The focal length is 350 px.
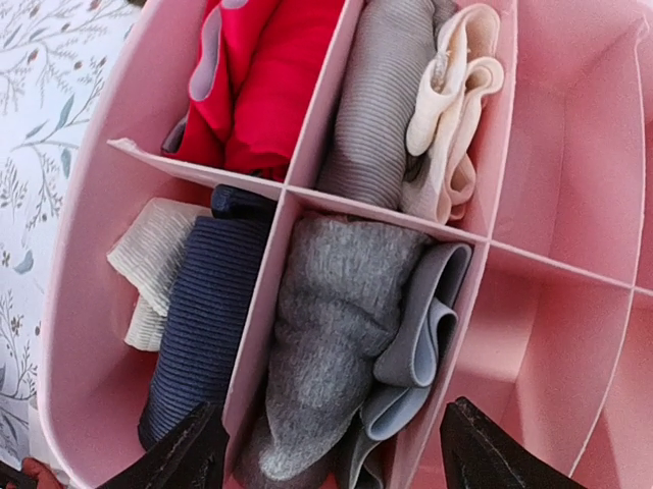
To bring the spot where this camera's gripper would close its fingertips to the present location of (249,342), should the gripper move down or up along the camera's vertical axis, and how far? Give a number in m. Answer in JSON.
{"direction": "up", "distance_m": 0.021}

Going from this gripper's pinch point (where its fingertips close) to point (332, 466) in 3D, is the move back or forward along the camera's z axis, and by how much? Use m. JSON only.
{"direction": "forward", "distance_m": 0.018}

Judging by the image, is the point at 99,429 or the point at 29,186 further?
the point at 29,186

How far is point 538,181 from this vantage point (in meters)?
0.159

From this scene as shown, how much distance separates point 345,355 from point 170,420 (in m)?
0.067

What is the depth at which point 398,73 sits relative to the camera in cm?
11.4

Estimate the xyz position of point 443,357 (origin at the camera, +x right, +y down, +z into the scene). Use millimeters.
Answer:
(36, 36, 101)

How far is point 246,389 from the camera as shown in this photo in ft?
0.346

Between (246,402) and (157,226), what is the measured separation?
0.237 ft

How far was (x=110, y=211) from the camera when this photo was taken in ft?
0.355

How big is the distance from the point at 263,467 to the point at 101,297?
8.6 cm

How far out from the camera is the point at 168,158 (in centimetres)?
11.8

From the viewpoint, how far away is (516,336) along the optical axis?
15.3 cm

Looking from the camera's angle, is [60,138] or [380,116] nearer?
[380,116]

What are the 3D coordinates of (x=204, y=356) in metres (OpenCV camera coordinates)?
(-0.042, 0.038, 0.108)

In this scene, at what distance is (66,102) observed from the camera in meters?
0.184

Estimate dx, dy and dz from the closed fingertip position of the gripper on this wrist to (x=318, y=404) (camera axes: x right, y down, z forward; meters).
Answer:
(-0.004, -0.001, 0.009)

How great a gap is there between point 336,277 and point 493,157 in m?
0.069

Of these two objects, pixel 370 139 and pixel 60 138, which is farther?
pixel 60 138

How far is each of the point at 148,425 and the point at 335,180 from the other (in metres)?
0.113

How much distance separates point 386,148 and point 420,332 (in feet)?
0.199

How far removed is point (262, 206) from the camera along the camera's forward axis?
0.388 ft

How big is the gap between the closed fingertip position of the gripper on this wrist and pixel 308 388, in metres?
0.014

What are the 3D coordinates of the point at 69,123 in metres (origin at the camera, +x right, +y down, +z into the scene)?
(-0.176, -0.081, 0.182)

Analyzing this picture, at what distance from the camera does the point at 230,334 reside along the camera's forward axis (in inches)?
4.29
